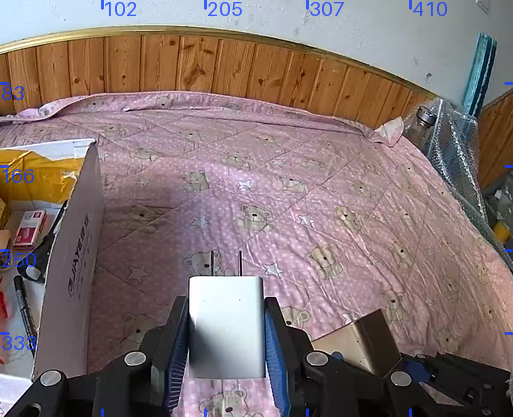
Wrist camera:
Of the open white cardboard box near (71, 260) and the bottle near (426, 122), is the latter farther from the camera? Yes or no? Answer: yes
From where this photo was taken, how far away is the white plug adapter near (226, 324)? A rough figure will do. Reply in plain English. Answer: I'd say 10 centimeters.
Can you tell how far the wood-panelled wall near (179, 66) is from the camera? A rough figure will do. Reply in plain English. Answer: That's 62 centimeters.
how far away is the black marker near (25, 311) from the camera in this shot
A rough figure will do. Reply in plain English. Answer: The black marker near (25, 311) sits about 23 centimeters away.
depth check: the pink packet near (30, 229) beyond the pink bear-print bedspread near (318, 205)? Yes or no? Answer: no
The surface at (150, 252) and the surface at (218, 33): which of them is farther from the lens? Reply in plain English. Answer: The surface at (218, 33), I'd say.
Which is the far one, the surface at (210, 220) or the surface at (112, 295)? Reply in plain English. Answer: Farther: the surface at (210, 220)
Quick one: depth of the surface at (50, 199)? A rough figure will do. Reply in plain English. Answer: Estimated at 36 centimeters.
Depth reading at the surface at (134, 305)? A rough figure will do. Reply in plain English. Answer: 29 centimeters from the camera.
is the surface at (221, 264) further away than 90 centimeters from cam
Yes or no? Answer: no
